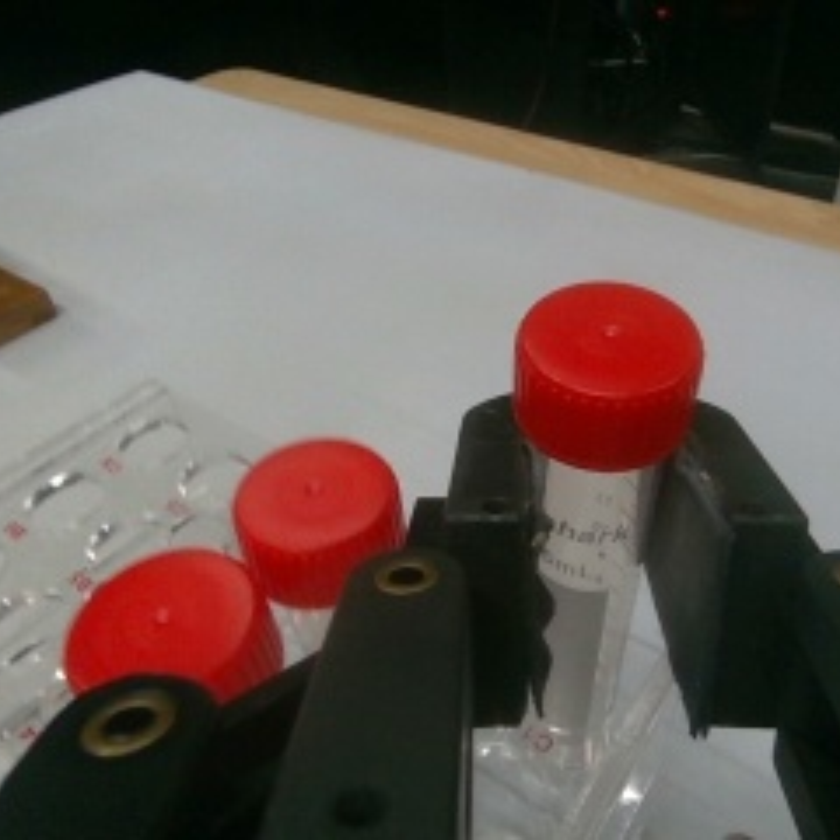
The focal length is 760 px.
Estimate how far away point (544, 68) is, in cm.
151.5
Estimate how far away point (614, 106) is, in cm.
183.1
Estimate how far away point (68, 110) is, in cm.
57.4
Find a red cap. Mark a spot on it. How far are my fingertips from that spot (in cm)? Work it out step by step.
Where the fingertips would meet: at (577, 463), depth: about 11.2 cm
Red cap: at (607, 369), depth: about 6.8 cm
Forward = object depth - fingertip depth = 6.8 - 11.2 = -4.4 cm
Right of the fingertips: about -0.1 cm
Down from the fingertips: about -1.1 cm
Total distance = sqrt(forward^2 + right^2 + down^2) = sqrt((-4.4)^2 + (-0.1)^2 + (-1.1)^2) = 4.5 cm
